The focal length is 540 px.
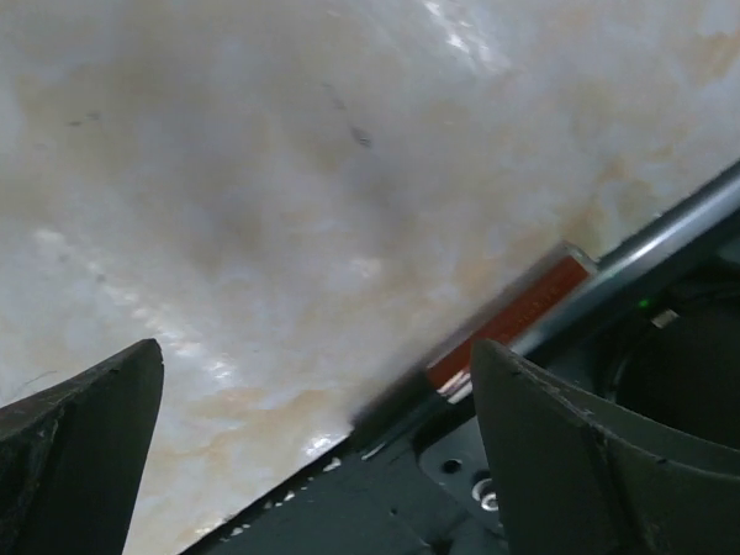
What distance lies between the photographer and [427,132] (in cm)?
15.8

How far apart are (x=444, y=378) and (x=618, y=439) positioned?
0.11 m

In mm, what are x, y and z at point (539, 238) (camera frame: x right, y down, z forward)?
(55, -13, 178)

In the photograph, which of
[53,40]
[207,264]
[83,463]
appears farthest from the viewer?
[207,264]

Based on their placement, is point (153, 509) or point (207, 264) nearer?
point (207, 264)

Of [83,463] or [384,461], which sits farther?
[384,461]

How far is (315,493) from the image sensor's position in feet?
0.70

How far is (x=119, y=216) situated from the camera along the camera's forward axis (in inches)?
6.14

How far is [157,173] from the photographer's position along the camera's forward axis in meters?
0.15

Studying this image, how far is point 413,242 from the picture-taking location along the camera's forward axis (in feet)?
0.57

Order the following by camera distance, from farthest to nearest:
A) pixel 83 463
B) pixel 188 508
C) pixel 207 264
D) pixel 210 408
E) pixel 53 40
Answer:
1. pixel 188 508
2. pixel 210 408
3. pixel 207 264
4. pixel 53 40
5. pixel 83 463

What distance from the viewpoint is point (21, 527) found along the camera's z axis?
7.5 cm

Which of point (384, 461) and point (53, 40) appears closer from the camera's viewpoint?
point (53, 40)

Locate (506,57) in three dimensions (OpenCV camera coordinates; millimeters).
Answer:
(38, -62, 151)

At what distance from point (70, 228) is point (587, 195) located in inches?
6.35

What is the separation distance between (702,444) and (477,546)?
17.8 centimetres

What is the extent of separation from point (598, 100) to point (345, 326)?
10.5 cm

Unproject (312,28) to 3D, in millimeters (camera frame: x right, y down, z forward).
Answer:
(-15, -66, 141)

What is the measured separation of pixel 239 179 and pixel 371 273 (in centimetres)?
5.2

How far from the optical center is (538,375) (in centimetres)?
11.6

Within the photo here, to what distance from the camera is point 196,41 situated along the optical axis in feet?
0.45

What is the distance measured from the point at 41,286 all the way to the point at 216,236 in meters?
0.06

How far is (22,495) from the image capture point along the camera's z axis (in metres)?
0.07
